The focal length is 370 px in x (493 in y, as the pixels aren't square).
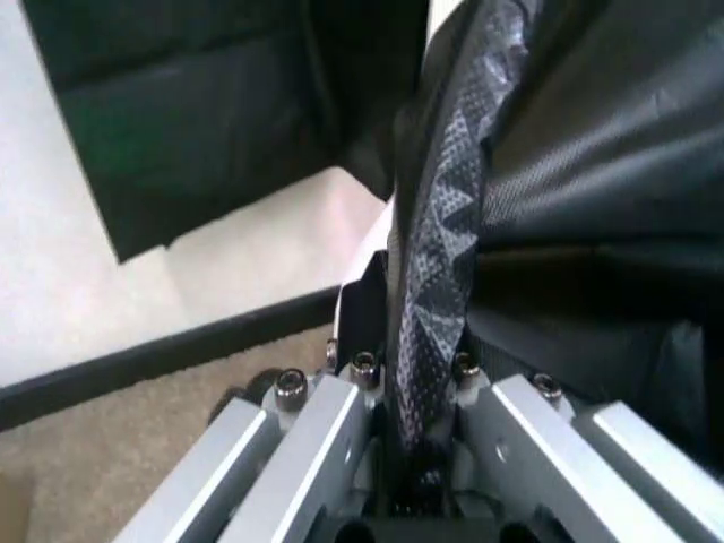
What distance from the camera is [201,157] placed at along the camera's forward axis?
0.297 metres

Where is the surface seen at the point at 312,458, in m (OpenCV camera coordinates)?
(-0.009, 0.026, 0.068)

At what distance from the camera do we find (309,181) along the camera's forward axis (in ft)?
1.394

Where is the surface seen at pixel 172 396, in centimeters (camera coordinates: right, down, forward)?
(-25.0, 12.3, 48.0)

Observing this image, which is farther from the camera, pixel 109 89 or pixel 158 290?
pixel 158 290

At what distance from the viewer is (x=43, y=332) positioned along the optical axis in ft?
1.293

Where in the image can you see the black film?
[436, 294]

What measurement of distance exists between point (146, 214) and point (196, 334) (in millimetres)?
216

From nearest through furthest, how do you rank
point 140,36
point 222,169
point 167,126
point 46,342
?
point 140,36
point 167,126
point 222,169
point 46,342

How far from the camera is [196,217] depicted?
317 millimetres

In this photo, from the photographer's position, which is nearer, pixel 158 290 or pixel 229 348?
pixel 158 290

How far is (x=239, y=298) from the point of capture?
1.566 feet

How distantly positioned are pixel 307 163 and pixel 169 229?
0.445ft

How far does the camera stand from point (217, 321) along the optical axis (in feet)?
1.590

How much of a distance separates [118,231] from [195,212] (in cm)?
5.8

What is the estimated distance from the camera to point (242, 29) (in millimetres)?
275

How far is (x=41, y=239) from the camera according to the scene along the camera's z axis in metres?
0.340

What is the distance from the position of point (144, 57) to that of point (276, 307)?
0.305m
